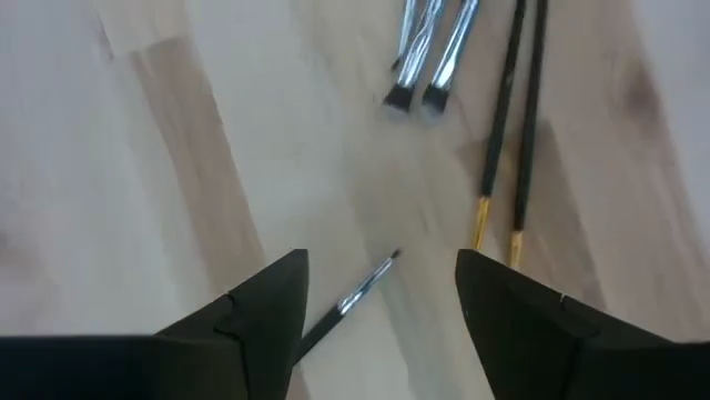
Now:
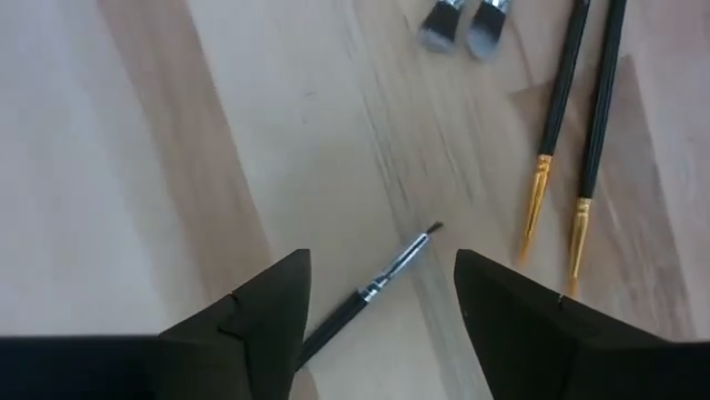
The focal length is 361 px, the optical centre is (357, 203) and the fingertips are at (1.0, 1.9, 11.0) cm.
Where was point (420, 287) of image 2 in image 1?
[388, 302]
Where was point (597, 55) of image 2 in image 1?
[522, 119]
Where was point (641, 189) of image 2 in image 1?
[564, 224]
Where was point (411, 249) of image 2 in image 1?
[379, 270]
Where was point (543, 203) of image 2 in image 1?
[484, 235]
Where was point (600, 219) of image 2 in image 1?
[533, 249]
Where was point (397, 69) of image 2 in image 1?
[368, 131]
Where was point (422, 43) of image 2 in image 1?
[385, 113]
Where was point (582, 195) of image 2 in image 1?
[516, 229]
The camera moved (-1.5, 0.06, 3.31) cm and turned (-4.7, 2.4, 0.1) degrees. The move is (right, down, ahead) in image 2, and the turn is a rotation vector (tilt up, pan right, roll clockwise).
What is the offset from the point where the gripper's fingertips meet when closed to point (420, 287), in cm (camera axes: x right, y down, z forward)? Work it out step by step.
Same point in image 1: (388, 302)
Lens distortion: small
Without the rotation = (388, 302) rotated by (4.7, -2.4, -0.1) degrees = (373, 271)
Disparity in x = 373 - 420 = -47 px
Pixels from centre = 373 - 357 = 16 px
Depth = (focal length · move right - pixels from centre · move ahead) / disparity = (361 · (-1.5) - 16 · 3.31) / (-47) = (-541.5 - 52.96) / (-47) = -594.46 / (-47) = 12.6 cm
Right of the camera = (x - centre x) · depth / focal length = (420 - 357) · 12.6 / 361 = 2.2 cm
Down from the camera = (y - centre y) · depth / focal length = (287 - 203) · 12.6 / 361 = 2.9 cm
From the fingertips = (right, down, depth) - fingertips = (2.2, 2.9, 12.6) - (1.0, 1.9, 11.0) = (1.2, 1.0, 1.6) cm
Between the fingers? maybe
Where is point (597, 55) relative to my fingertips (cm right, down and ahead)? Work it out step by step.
Same point in image 1: (522, 119)
Lens distortion: small
Without the rotation = (522, 119) rotated by (4.7, -2.4, -0.1) degrees = (507, 89)
Disparity in x = 507 - 597 = -90 px
Pixels from centre = 507 - 357 = 150 px
Depth = (focal length · move right - pixels from centre · move ahead) / disparity = (361 · (-1.5) - 150 · 3.31) / (-90) = (-541.5 - 496.5) / (-90) = -1038 / (-90) = 11.5 cm
Right of the camera = (x - centre x) · depth / focal length = (597 - 357) · 11.5 / 361 = 7.6 cm
Down from the camera = (y - centre y) · depth / focal length = (55 - 203) · 11.5 / 361 = -4.7 cm
From the fingertips = (right, down, depth) - fingertips = (7.6, -4.7, 11.5) - (1.0, 1.9, 11.0) = (6.6, -6.6, 0.5) cm
Between the fingers? no
